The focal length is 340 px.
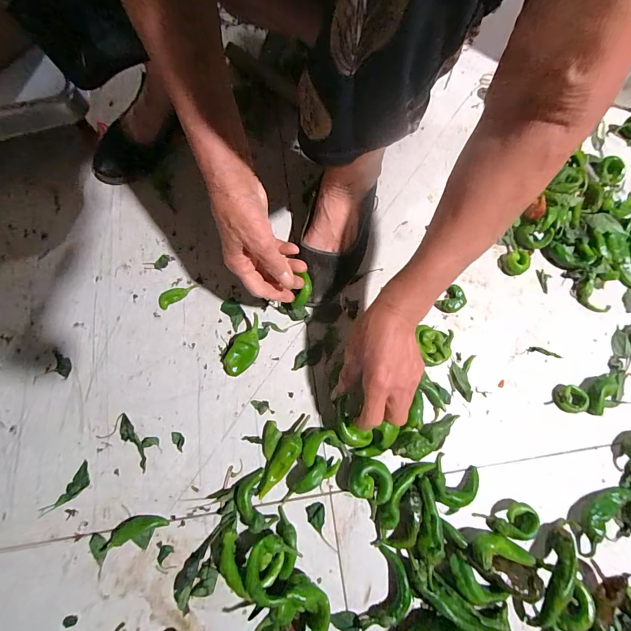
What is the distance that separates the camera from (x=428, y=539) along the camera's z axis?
37.8 cm

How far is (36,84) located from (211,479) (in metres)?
0.542

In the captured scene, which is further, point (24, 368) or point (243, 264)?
point (24, 368)

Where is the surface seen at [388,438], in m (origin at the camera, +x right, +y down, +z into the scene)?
(0.089, 0.148, 0.404)

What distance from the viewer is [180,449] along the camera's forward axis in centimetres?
41.3

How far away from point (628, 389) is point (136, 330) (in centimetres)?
66.7

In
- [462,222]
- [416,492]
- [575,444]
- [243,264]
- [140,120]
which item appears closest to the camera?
[462,222]

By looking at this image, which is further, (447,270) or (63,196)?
(63,196)

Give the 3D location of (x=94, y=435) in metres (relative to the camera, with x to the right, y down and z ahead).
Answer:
(-0.274, 0.149, 0.416)

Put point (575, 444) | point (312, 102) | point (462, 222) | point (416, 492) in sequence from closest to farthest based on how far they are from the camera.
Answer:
point (312, 102)
point (462, 222)
point (416, 492)
point (575, 444)

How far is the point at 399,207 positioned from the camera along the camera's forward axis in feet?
1.699

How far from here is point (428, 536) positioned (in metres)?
0.380

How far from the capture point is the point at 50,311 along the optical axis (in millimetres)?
454

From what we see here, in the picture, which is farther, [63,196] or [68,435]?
[63,196]

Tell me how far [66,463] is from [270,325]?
296 millimetres

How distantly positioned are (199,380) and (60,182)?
0.374 m

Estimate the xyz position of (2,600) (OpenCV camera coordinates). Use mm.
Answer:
(-351, 320, 376)

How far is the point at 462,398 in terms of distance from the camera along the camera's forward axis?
437 millimetres

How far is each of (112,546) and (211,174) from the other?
16.43 inches

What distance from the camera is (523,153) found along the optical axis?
26.3 centimetres

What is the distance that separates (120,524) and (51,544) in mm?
78

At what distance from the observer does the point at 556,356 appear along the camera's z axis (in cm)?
45.7

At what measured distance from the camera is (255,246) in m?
0.328
